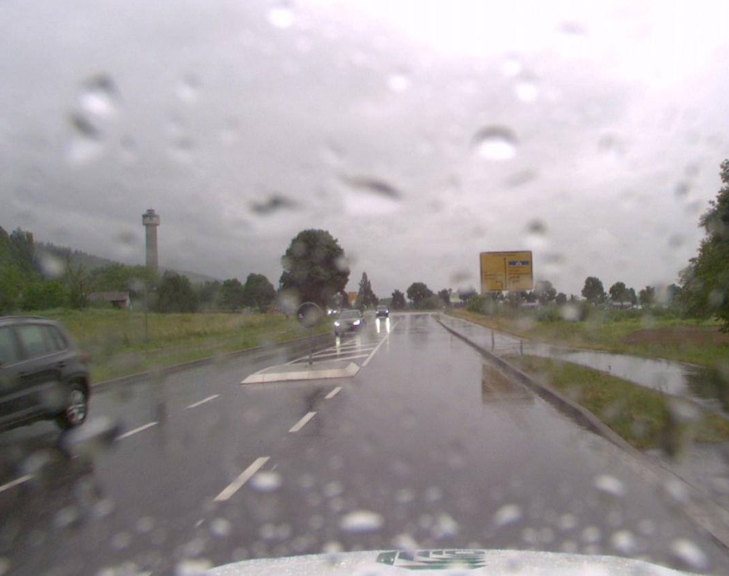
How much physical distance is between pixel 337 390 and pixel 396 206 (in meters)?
34.1

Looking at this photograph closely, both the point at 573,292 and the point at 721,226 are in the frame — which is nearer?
the point at 721,226

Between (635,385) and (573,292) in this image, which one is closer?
(635,385)

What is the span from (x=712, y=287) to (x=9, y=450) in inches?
1057

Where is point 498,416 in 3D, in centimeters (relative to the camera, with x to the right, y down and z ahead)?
(938, 874, 4484)

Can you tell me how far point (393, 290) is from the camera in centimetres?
4611

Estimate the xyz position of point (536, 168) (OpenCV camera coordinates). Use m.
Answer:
(11.75, -7.96, 44.16)

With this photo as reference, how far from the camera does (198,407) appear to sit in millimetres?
11782

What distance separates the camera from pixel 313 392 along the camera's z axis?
14.8 m

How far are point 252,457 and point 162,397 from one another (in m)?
6.85

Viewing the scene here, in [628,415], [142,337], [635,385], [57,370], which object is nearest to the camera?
[628,415]

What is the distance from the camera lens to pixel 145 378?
60.4ft

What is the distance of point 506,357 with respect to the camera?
17.0 m

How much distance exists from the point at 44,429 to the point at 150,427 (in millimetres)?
1337

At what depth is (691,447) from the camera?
663cm

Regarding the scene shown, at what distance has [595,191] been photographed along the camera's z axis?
142 feet

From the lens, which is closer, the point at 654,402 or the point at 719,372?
the point at 654,402

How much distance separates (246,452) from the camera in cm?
739

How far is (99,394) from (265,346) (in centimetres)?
2046

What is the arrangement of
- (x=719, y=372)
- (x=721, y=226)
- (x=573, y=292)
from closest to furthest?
(x=719, y=372) < (x=721, y=226) < (x=573, y=292)

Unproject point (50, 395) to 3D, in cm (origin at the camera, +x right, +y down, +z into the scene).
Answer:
(-422, 145, 943)

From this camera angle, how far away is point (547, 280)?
44.7 m

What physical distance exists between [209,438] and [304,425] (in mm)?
1212
